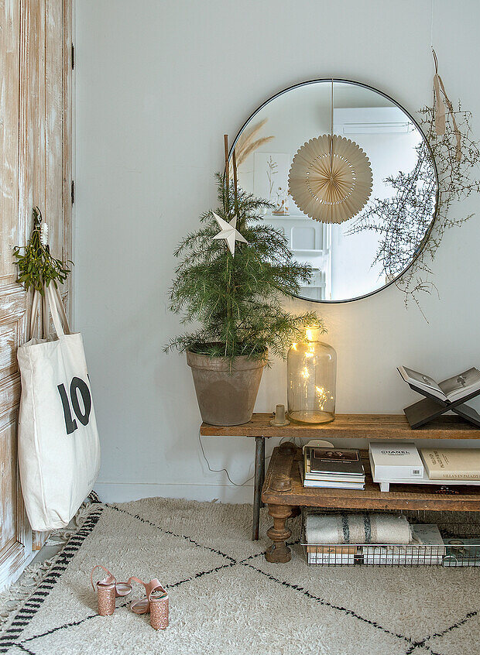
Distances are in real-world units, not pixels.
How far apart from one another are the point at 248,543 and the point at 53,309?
111 cm

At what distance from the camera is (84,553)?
242 centimetres

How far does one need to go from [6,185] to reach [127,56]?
1.01 meters

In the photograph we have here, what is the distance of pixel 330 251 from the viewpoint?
2732mm

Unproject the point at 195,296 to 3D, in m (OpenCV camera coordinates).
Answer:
(-0.16, -0.11, 2.40)

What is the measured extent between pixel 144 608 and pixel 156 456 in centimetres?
93

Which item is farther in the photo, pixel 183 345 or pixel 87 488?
pixel 183 345

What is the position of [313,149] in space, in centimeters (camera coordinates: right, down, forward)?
(29, -71, 270)

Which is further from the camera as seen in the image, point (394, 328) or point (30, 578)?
point (394, 328)

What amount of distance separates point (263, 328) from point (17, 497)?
1.01 meters

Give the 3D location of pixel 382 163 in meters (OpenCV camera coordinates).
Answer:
(0.56, -0.64, 2.68)

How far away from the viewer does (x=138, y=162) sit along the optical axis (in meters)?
2.80

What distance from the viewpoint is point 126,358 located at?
288 cm

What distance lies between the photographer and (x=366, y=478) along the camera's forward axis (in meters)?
2.58

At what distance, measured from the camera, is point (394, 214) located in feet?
8.87

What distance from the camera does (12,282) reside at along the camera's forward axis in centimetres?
214

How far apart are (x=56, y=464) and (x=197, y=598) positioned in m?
0.60

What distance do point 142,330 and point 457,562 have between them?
147 cm

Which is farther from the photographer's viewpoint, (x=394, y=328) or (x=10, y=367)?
(x=394, y=328)

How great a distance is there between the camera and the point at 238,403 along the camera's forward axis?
8.20 feet

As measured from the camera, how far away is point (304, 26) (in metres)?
2.72
